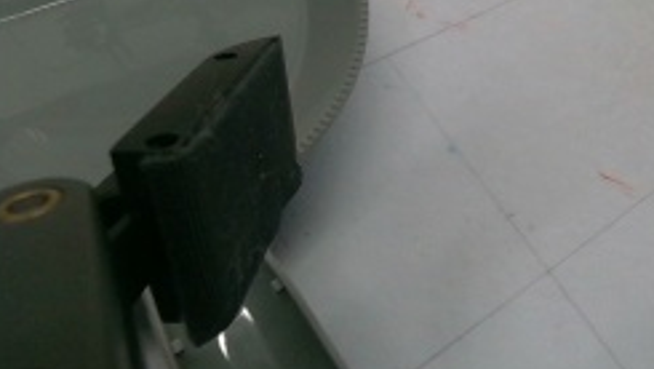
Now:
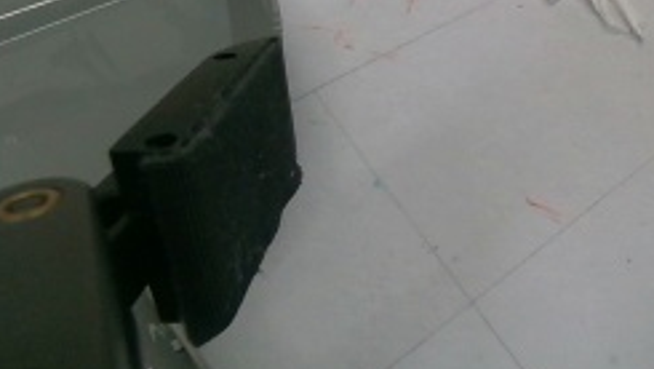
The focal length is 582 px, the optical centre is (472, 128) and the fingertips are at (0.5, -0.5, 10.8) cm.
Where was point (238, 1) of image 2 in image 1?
out of view
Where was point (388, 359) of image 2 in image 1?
[466, 323]
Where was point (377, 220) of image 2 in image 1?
[453, 185]
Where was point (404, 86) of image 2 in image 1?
[476, 57]
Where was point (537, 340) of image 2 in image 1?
[615, 312]
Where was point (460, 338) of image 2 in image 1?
[537, 305]
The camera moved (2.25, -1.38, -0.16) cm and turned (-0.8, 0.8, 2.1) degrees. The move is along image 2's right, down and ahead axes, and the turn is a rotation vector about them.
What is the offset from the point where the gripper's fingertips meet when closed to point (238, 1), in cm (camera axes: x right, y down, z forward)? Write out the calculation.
In image 1: out of view, so can't triangulate
Depth ≈ 21.4 cm
Right of the camera = (x - centre x) · depth / focal length = (238 - 472) · 21.4 / 582 = -8.6 cm
Down from the camera = (y - centre y) · depth / focal length = (1 - 128) · 21.4 / 582 = -4.7 cm
Offset = (right, down, depth) - fingertips = (-8.6, -4.7, 21.4) - (0.5, -0.5, 10.8) = (-9.1, -4.2, 10.6) cm
Between the fingers? no
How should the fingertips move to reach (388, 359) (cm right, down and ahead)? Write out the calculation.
In image 1: (466, 323)
Lens distortion: small
Without the rotation = (466, 323) rotated by (0.8, -0.8, -2.1) degrees = (465, 314)
Parallax in x = 465 - 388 = 77 px
Pixels from centre = 465 - 472 = -7 px
Depth = (focal length · move right - pixels from centre · move ahead) / parallax = (582 · 2.25 - (-7) · (-0.16)) / 77 = (1309.5 - 1.12) / 77 = 1308.38 / 77 = 17.0 cm
Right of the camera = (x - centre x) · depth / focal length = (388 - 472) · 17.0 / 582 = -2.5 cm
Down from the camera = (y - centre y) · depth / focal length = (359 - 128) · 17.0 / 582 = 6.7 cm
Offset = (right, down, depth) - fingertips = (-2.5, 6.7, 17.0) - (0.5, -0.5, 10.8) = (-3.0, 7.2, 6.2) cm
Between the fingers? no
